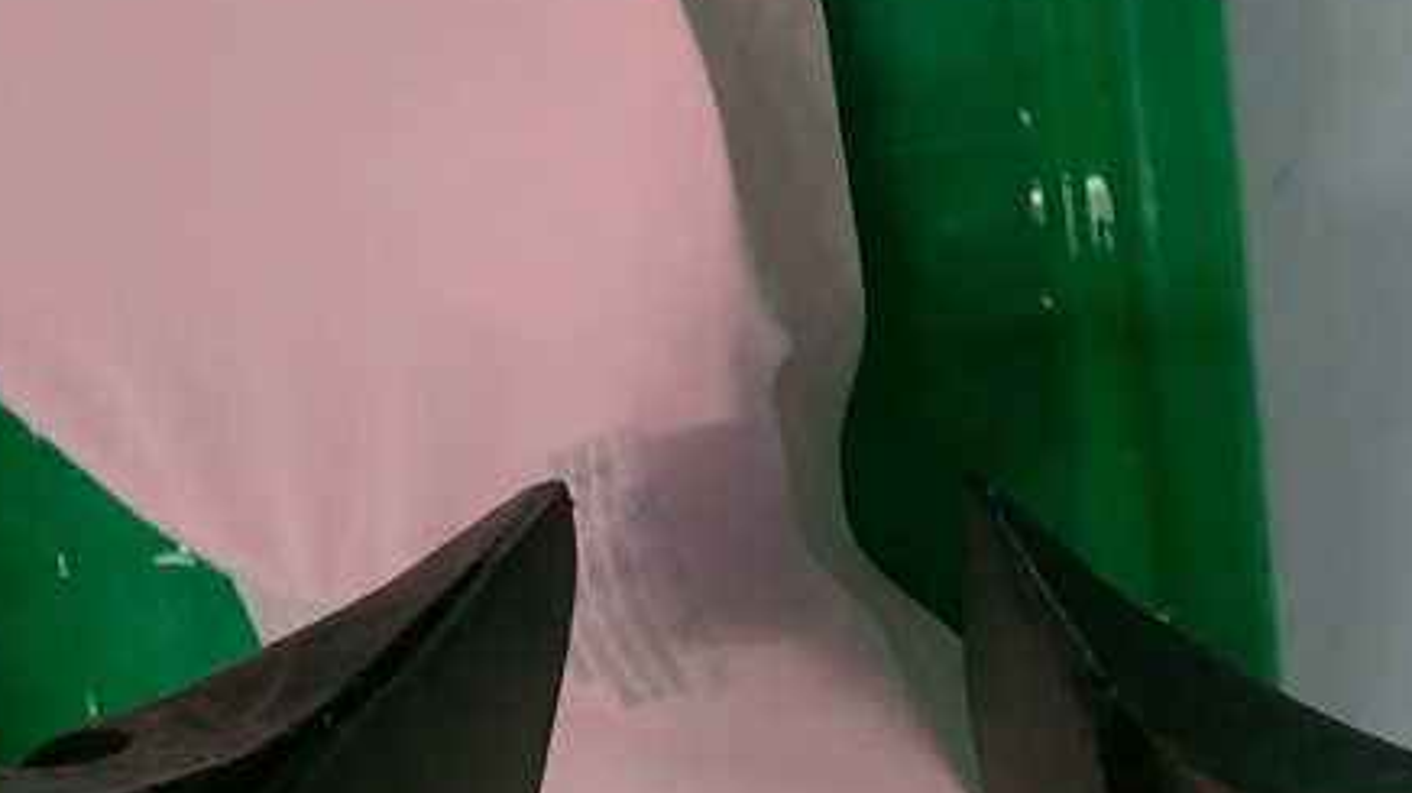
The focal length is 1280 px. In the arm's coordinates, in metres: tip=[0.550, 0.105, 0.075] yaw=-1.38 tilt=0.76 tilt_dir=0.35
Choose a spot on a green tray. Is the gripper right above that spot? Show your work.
Green tray: at (1041, 76)
Going straight down, the gripper lands at: (781, 493)
Error right in the picture ≈ 0.032 m
Error up in the picture ≈ 0.055 m
Picture right, in the arm's axes = (cos(yaw), sin(yaw)) = (cos(-1.38), sin(-1.38)) = (0.190, -0.982)
Picture up, in the arm's axes = (-sin(yaw), cos(yaw)) = (0.982, 0.190)
Move = error right × picture right + error up × picture up = 0.032 × (0.190, -0.982) + 0.055 × (0.982, 0.190) = (0.060, -0.021) m
Goal = tip + move = (0.550, 0.105) + (0.060, -0.021) = (0.610, 0.084) m
Length of the move = √(0.060² + (-0.021)²) = 0.064 m
Lined up (within 0.02 m)? 0.064 ≥ 0.02, so no
